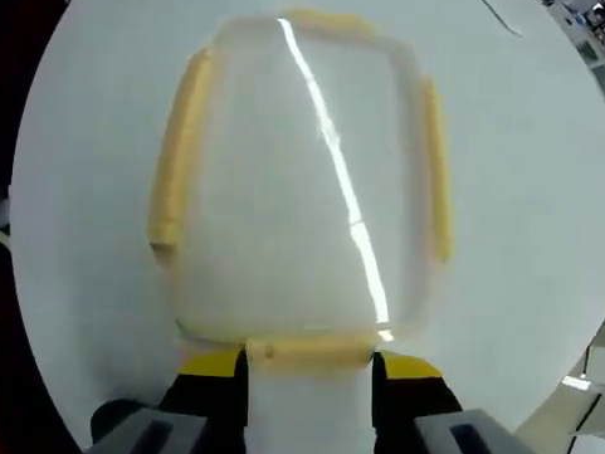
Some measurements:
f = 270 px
quick q: the spot at pixel x=356, y=291 farther from cam than the spot at pixel x=398, y=98? Write 1 for yes and 0 for no. Answer: 0
quick q: the spot at pixel x=381, y=169 farther from cam than the spot at pixel x=271, y=338? Write 1 for yes and 0 for no. Answer: 1
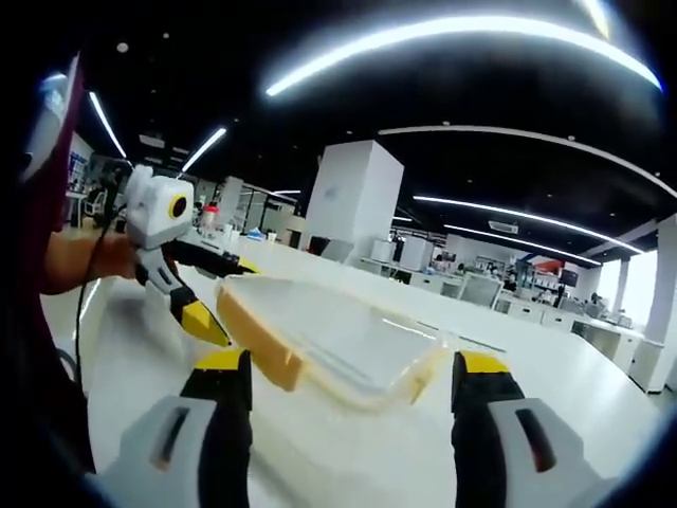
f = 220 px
quick q: the spot at pixel x=533, y=284 farther from cam than the spot at pixel x=458, y=332? Write 1 for yes and 0 for no. Answer: 1
quick q: the spot at pixel x=383, y=268 farther from cam than the spot at pixel x=409, y=175? Write 1 for yes and 0 for no. Answer: 0
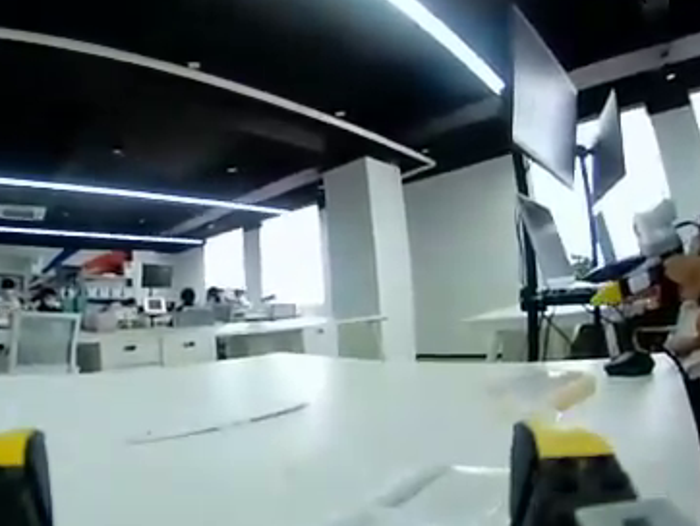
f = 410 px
quick q: the spot at pixel x=457, y=4 farther from cam than the spot at pixel x=211, y=144? Write 1 for yes and 0 for no. Answer: 0
quick q: the spot at pixel x=250, y=248 farther from cam than the spot at pixel x=368, y=221? Write 1 for yes and 0 for no. Answer: 1
